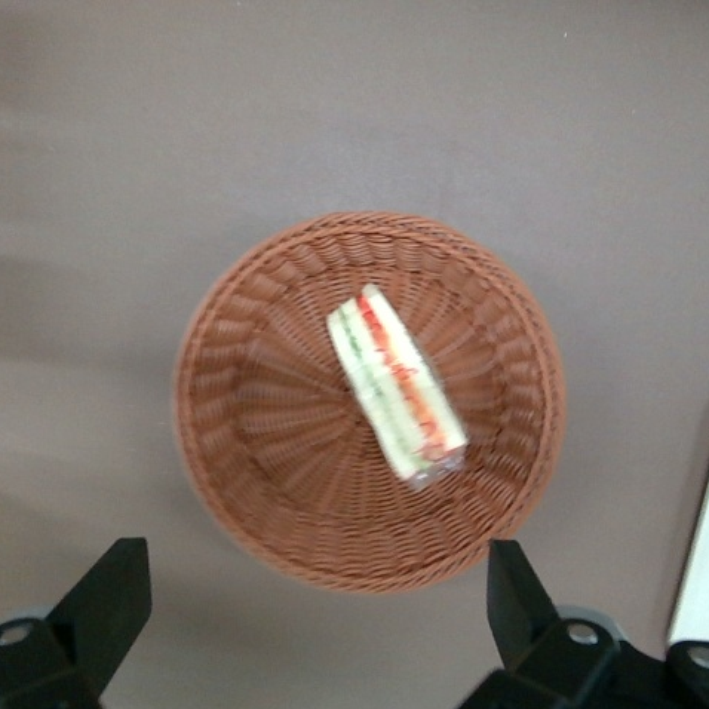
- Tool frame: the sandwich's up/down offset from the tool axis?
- 3 mm up
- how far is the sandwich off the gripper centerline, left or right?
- 33 mm to the right
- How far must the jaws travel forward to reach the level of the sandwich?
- 223 mm
